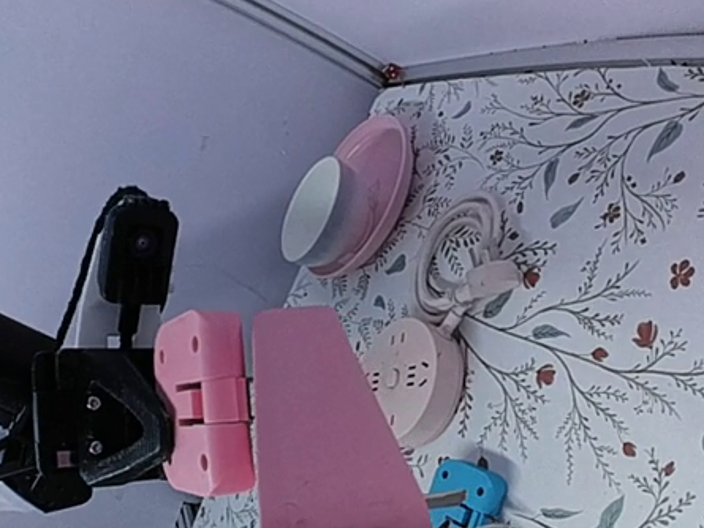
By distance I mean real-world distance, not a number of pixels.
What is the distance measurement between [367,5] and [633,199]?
0.38 meters

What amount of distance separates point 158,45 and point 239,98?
13.2 cm

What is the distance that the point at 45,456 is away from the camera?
8.90 inches

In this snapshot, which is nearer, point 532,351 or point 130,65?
point 532,351

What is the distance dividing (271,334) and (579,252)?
0.25 meters

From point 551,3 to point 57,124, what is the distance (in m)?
0.57

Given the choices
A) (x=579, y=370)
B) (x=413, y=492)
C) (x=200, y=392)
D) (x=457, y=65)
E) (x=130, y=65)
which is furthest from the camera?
(x=130, y=65)

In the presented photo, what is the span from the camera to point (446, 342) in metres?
0.39

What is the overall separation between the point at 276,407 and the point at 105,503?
79.4cm

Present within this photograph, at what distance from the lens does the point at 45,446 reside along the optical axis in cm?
22.6

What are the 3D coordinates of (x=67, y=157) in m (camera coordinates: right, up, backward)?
(-0.361, 0.139, -0.614)

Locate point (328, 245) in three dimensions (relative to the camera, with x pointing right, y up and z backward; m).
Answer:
(-0.023, 0.018, -0.530)

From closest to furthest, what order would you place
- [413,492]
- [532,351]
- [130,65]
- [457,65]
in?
1. [413,492]
2. [532,351]
3. [457,65]
4. [130,65]

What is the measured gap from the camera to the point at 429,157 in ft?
1.76

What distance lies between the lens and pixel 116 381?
0.21 m

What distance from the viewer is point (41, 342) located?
29.5 cm

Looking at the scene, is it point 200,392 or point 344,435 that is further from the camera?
point 200,392

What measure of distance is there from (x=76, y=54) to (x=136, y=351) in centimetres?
52.7

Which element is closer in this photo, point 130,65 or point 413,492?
point 413,492

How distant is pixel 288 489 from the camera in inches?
3.59

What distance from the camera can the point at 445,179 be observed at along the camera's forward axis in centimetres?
50.0

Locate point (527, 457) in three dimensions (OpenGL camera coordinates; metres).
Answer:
(0.110, -0.120, -0.311)

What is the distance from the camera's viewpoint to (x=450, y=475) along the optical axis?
0.34 metres
